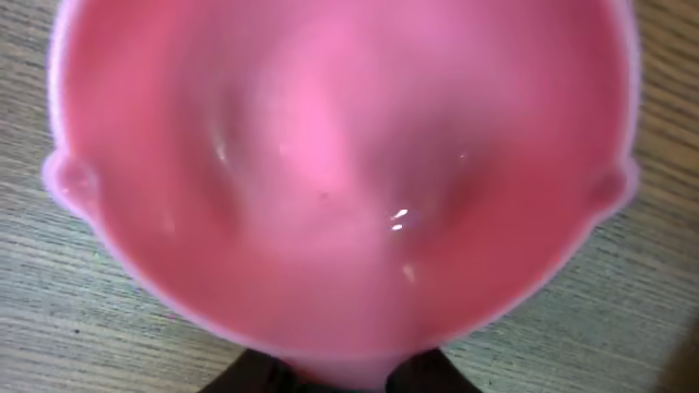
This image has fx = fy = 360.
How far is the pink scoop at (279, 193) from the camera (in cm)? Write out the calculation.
Real size: about 14.4 cm
Edge pixels: (52, 193), (631, 193)
Size in pixels = 631 - 52 = 579 px
Distance from the camera = focal length * real size / size in pixels = 360 * 14.4 / 579 = 9.0 cm
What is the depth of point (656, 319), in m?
0.104
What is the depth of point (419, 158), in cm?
8.5
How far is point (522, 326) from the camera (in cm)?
10.2
